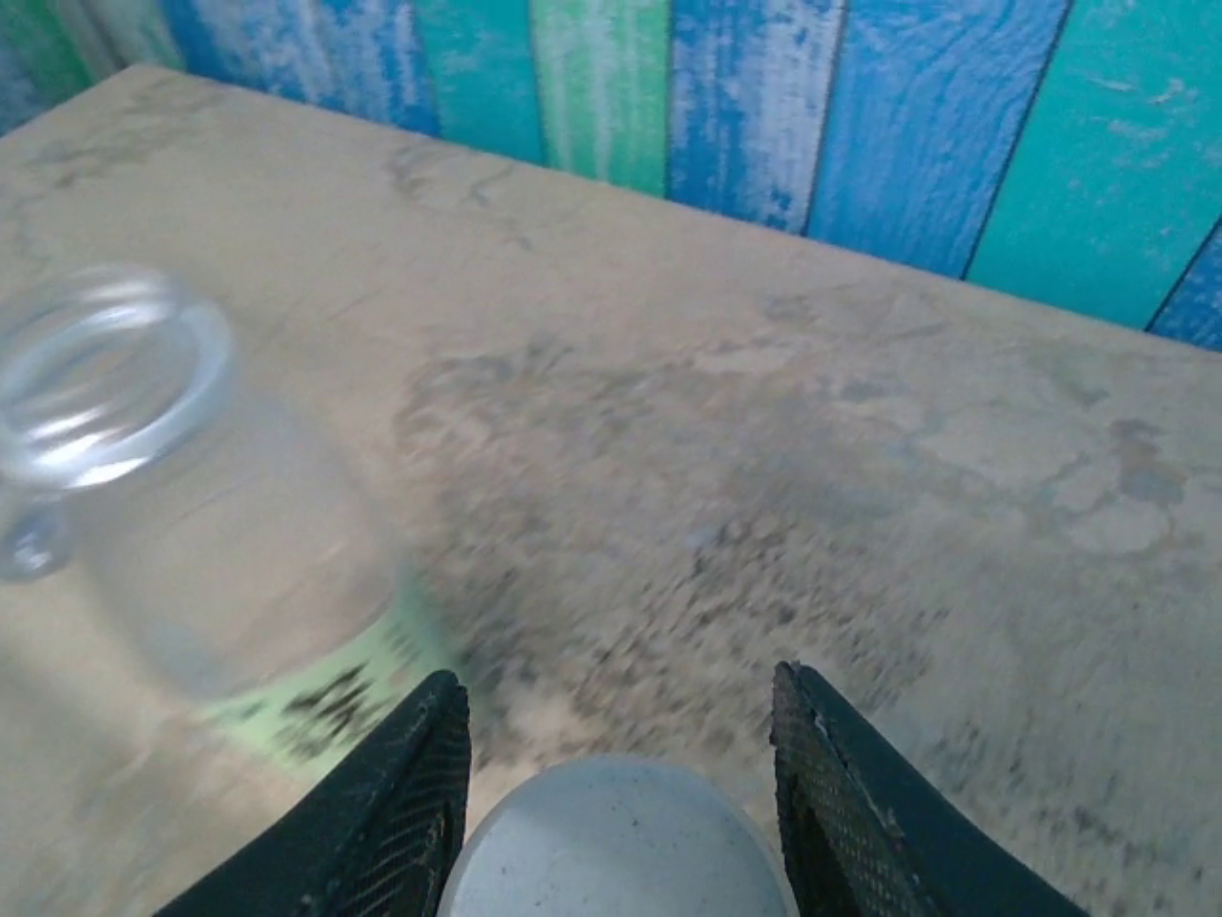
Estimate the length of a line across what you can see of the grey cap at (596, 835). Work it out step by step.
True size: about 3.1 cm
Edges: (472, 835), (758, 835)
Size in pixels = 758 - 472 = 286 px
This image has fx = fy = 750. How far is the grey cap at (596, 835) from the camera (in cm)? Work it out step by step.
Distance = focal length * true size / size in pixels = 750 * 3.1 / 286 = 8.1 cm
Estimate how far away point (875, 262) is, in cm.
42.1
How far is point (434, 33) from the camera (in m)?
0.494
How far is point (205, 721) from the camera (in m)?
0.287
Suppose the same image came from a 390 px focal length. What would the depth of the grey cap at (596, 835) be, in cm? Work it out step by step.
Distance = focal length * true size / size in pixels = 390 * 3.1 / 286 = 4.2 cm
